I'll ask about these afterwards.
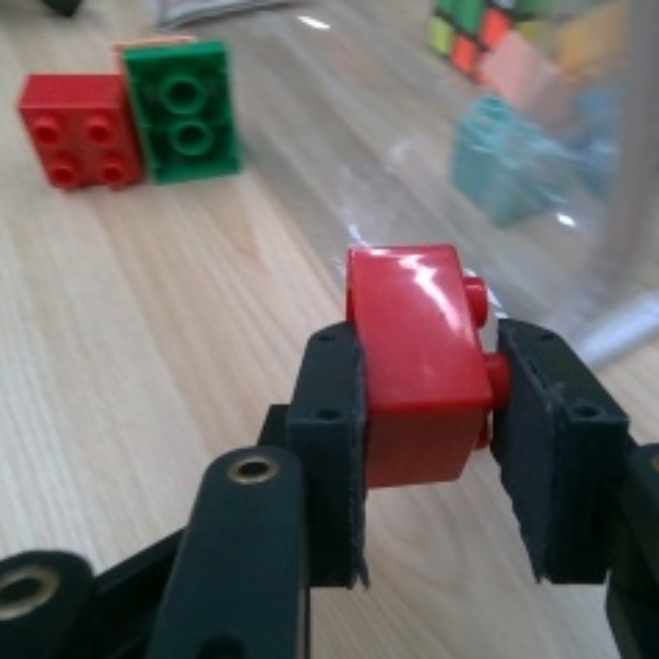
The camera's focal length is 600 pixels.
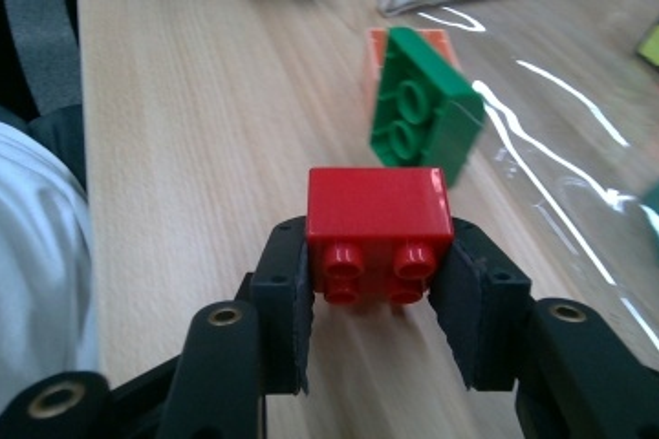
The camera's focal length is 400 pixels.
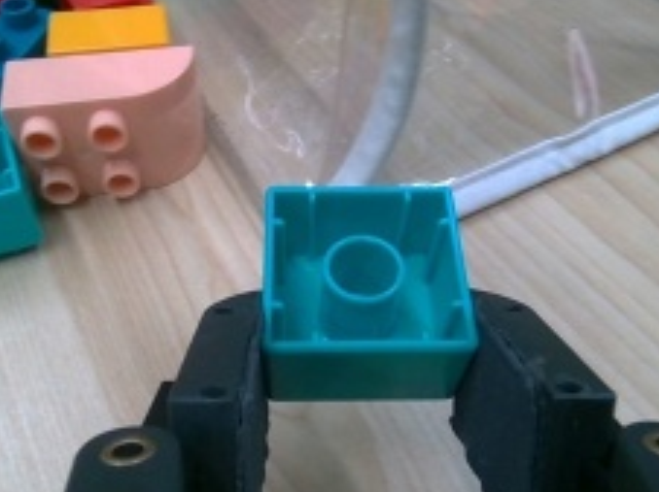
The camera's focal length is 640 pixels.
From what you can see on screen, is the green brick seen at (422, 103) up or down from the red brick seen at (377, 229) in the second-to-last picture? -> up
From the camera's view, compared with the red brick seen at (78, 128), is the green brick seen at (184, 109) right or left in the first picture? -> right
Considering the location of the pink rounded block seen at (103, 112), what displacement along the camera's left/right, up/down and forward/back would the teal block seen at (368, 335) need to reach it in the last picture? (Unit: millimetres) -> 60 left, 52 up, 57 forward
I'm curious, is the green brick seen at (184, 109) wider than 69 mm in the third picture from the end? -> no
